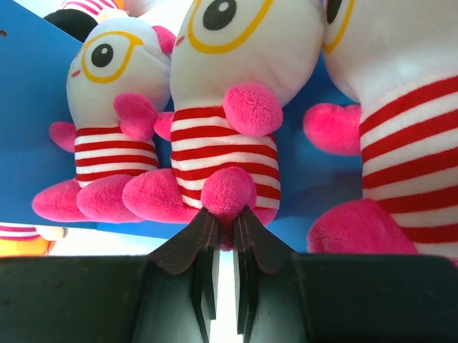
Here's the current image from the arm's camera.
To fix the centring error on the plush toy near (118, 88), should the camera be rotated left or right?

left

Scanning the photo from the right edge inward, does the peach-headed toy near (245, 55) show up later than the plush toy near (118, 88)?

no

Adding atmospheric haze in post, where far objects fade toward gray, which of the plush toy near (118, 88) or the peach-headed toy near (245, 55) would keep more of its original color?

the peach-headed toy

Would a student be correct in claiming the camera is closer to the peach-headed toy near (245, 55) than to the plush toy near (118, 88)?

yes

